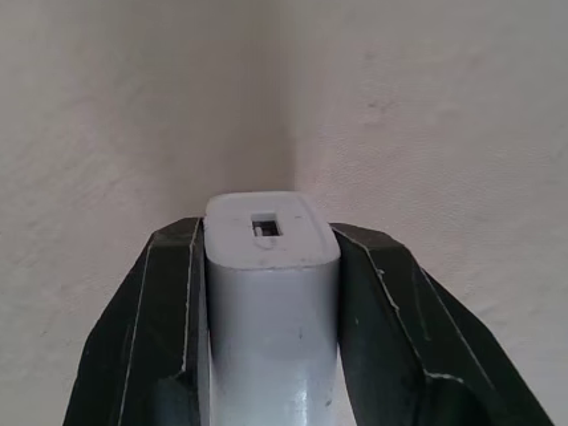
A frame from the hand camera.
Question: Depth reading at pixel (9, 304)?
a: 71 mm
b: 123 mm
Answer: b

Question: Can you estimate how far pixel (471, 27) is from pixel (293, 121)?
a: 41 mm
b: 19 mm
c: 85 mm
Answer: a

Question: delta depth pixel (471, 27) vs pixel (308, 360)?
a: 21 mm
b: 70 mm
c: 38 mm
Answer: a

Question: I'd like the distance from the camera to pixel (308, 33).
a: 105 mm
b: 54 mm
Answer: a

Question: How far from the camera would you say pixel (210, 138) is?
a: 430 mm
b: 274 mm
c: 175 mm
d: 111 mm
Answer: d

